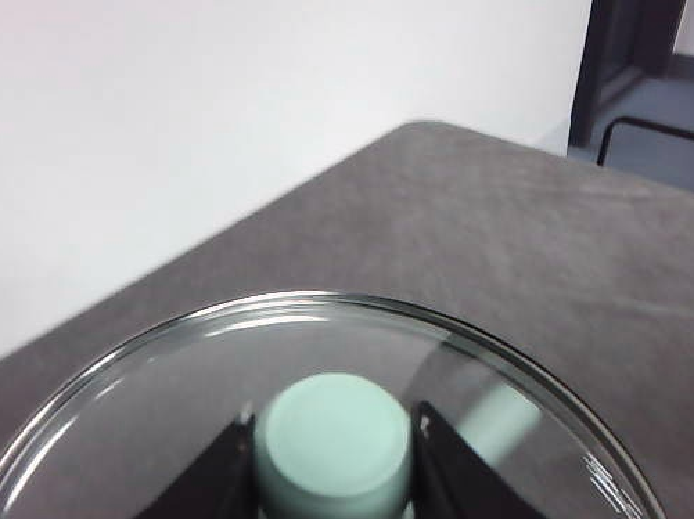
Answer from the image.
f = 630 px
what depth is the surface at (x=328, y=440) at About 0.110 metres from the camera.
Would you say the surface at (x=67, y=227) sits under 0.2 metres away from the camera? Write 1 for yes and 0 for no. 0
